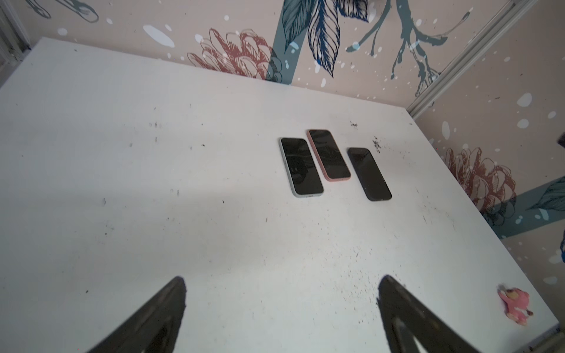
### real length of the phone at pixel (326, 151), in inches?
5.7 in

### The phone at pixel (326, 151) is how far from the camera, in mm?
504 mm

